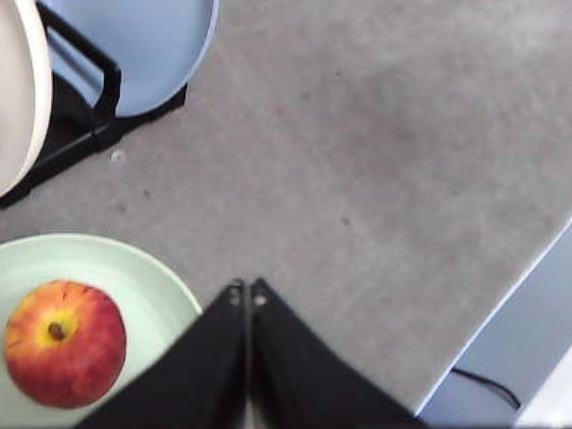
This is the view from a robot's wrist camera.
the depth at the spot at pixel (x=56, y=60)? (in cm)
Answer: 55.8 cm
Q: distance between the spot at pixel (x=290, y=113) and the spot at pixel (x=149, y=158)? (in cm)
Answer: 14.3 cm
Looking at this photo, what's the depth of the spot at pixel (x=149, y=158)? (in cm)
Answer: 55.1 cm
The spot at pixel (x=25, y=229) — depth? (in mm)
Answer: 489 mm
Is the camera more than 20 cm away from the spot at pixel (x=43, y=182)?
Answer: yes
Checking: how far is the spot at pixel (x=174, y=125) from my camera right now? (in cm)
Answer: 57.9 cm
